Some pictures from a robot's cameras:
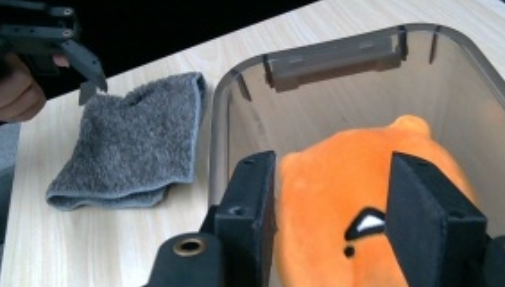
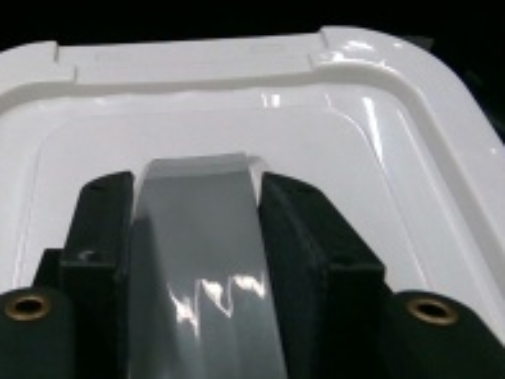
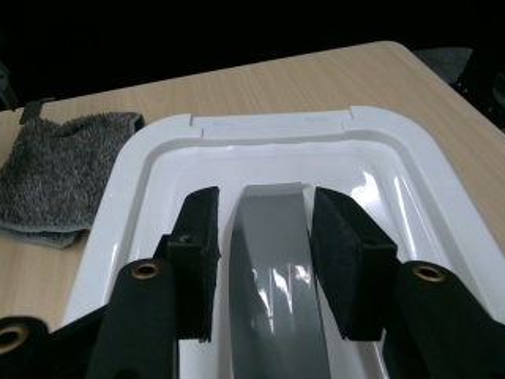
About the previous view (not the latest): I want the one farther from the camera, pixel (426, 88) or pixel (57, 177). pixel (426, 88)
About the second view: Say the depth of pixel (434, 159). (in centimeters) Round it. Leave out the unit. 18
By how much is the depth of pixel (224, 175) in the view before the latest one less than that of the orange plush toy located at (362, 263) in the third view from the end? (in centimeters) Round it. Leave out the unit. 6
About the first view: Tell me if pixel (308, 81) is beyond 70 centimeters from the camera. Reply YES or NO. NO
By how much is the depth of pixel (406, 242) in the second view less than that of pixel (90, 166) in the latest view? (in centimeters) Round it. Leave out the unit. 15
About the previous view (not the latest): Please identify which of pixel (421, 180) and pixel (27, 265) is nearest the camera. pixel (27, 265)
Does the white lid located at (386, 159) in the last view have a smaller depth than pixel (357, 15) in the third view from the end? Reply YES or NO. YES
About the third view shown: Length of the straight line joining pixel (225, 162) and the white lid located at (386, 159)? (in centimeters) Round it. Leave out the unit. 8
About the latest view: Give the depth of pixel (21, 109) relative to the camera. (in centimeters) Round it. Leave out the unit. 42
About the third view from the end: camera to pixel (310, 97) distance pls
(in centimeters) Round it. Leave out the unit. 28
